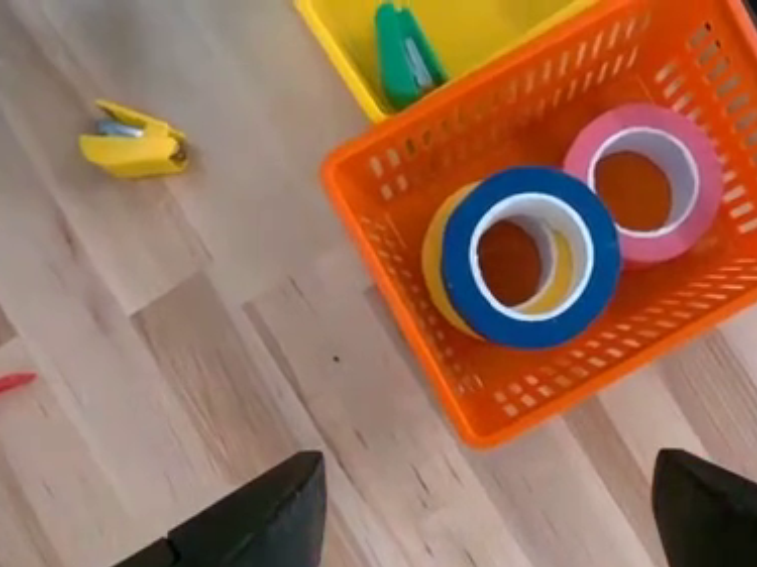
lateral delta fingertips to the orange basket at pixel (671, 53)
In cm, please. Tell me briefly.

Something like 7.8 centimeters to the right.

Distance and direction, both horizontal and vertical, from the gripper's aim to the blue tape roll at pixel (535, 192), in cm? Tell me briefly.

Go 2.2 centimeters to the right and 3.2 centimeters up.

Break down the path from the hand to the pink tape at pixel (642, 130) into its three gripper-frame parts. In cm, please. Tell me briefly.

6.6 centimeters to the right, 5.2 centimeters up and 16.6 centimeters forward in the hand's frame.

